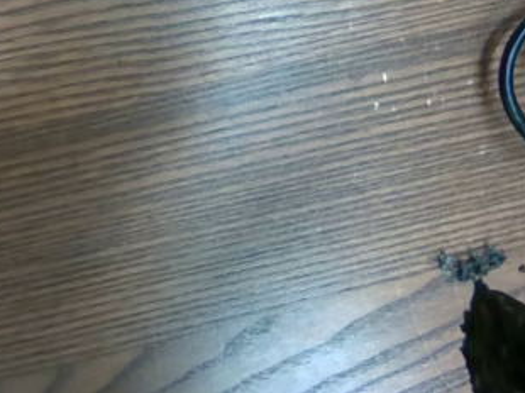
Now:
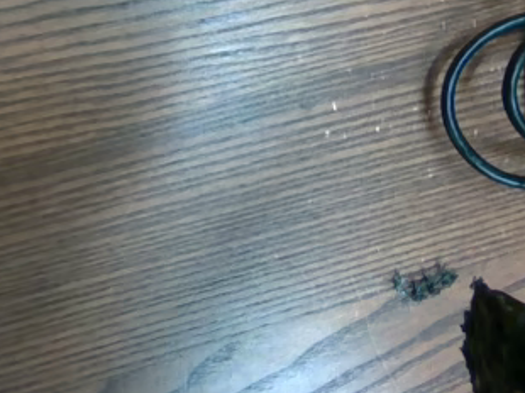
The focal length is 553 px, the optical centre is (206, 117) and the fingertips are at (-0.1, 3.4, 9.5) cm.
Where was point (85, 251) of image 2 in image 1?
[124, 217]
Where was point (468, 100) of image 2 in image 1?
out of view
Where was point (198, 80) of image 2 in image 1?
[245, 46]
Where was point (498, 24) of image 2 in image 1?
out of view
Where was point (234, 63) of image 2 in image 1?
[282, 29]
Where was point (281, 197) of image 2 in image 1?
[326, 169]
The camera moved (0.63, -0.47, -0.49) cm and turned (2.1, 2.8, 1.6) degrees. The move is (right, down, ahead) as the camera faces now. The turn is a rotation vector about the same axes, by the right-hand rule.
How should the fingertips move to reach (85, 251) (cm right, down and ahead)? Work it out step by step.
In image 1: (124, 217)
Lens distortion: small
With the camera's turn undone = (124, 217) rotated by (-2.1, -2.8, -1.6) degrees = (99, 242)
Parallax in x = 99 - 85 = 14 px
Pixels from centre = 99 - 206 = -107 px
Depth = (focal length · move right - pixels from centre · move ahead) / parallax = (553 · 0.63 - (-107) · (-0.49)) / 14 = (348.39 - 52.43) / 14 = 295.96 / 14 = 21.1 cm
Right of the camera = (x - centre x) · depth / focal length = (85 - 206) · 21.1 / 553 = -4.6 cm
Down from the camera = (y - centre y) · depth / focal length = (251 - 117) · 21.1 / 553 = 5.1 cm
Offset = (right, down, depth) - fingertips = (-4.6, 5.1, 21.1) - (-0.1, 3.4, 9.5) = (-4.5, 1.7, 11.6) cm
Is that point where the fingertips would close? no
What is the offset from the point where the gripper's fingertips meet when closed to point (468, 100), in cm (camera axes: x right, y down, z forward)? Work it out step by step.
In image 1: out of view, so can't triangulate
Depth by eye ≈ 21.6 cm
Right of the camera = (x - centre x) · depth / focal length = (468 - 206) · 21.6 / 553 = 10.2 cm
Down from the camera = (y - centre y) · depth / focal length = (100 - 117) · 21.6 / 553 = -0.7 cm
Offset = (right, down, depth) - fingertips = (10.2, -0.7, 21.6) - (-0.1, 3.4, 9.5) = (10.3, -4.1, 12.1) cm
Is that point where the fingertips would close? no
